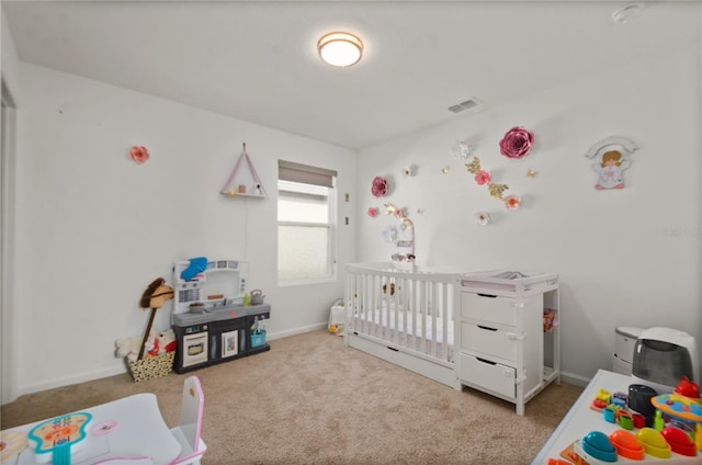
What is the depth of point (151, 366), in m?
2.436
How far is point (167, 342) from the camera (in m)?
2.580
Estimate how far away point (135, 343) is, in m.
2.482
